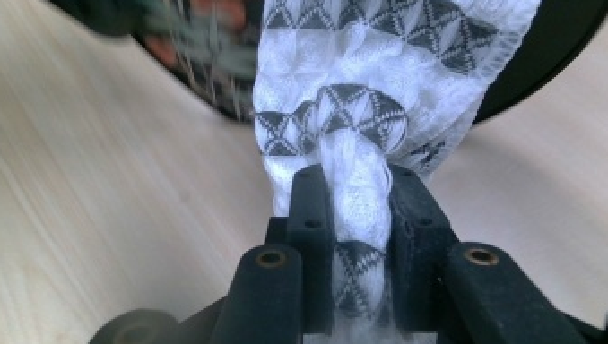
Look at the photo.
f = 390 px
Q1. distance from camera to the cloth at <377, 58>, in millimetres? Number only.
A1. 99

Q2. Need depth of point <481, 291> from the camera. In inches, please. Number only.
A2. 2.4

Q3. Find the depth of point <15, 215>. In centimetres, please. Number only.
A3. 20.7

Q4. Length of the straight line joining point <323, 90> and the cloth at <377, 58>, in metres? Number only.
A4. 0.016

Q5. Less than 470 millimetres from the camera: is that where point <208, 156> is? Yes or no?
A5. Yes

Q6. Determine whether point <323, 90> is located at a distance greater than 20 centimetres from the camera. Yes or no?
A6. No

